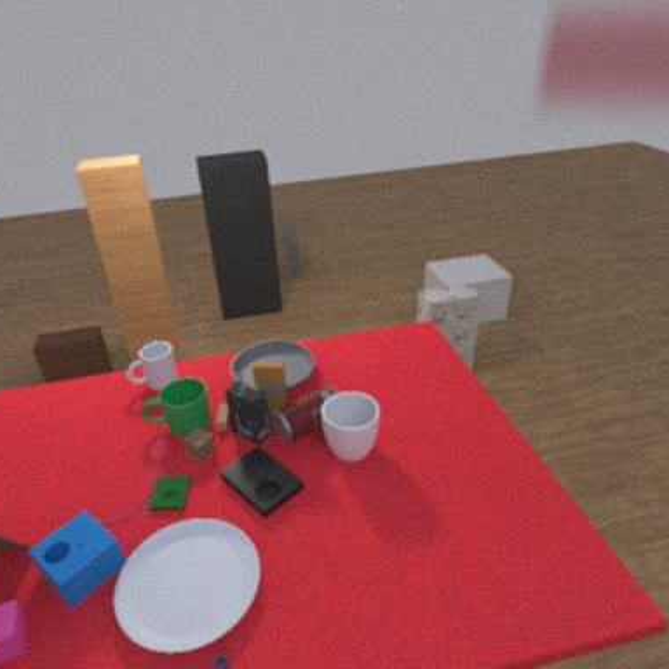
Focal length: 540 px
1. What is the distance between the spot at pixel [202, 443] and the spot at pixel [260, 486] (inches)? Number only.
5
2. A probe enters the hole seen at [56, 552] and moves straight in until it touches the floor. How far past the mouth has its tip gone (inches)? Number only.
1
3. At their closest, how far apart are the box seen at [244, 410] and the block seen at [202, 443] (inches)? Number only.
2
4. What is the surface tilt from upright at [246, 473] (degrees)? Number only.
88
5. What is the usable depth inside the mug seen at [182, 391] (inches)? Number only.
3
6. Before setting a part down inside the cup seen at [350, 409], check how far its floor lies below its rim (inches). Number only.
3
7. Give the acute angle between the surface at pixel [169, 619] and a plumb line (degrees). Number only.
90
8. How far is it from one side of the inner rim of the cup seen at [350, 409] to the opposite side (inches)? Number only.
4
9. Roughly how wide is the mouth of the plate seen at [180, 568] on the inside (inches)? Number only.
8
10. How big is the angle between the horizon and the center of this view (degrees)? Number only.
33
